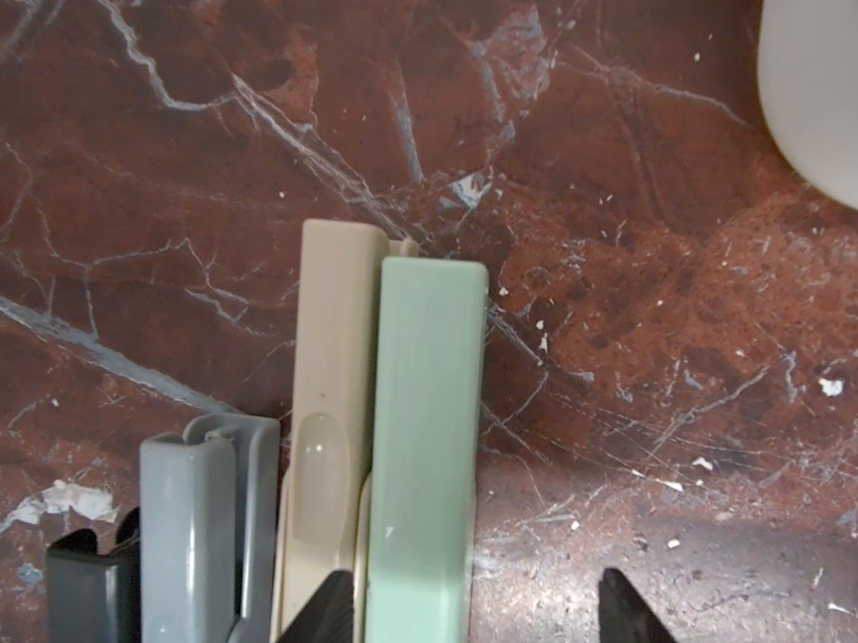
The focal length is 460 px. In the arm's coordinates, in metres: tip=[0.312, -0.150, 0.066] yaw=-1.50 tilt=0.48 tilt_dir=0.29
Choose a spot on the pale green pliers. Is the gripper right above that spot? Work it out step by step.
Pale green pliers: at (420, 498)
Spot straight below the gripper: (492, 500)
Offset right in the picture: about -0.016 m
Offset up in the picture: about 0.011 m
Picture right, in the arm's axes = (cos(yaw), sin(yaw)) = (cos(-1.50), sin(-1.50)) = (0.071, -0.997)
Picture up, in the arm's axes = (-sin(yaw), cos(yaw)) = (0.997, 0.071)
Move = offset right * picture right + offset up * picture up = -0.016 * (0.071, -0.997) + 0.011 * (0.997, 0.071) = (0.010, 0.017) m
Goal = tip + move = (0.312, -0.150) + (0.010, 0.017) = (0.322, -0.133) m
Distance to move = sqrt(0.010^2 + 0.017^2) = 0.01972 m
Lined up (within 0.02 m)? 0.01972 < 0.02, so yes
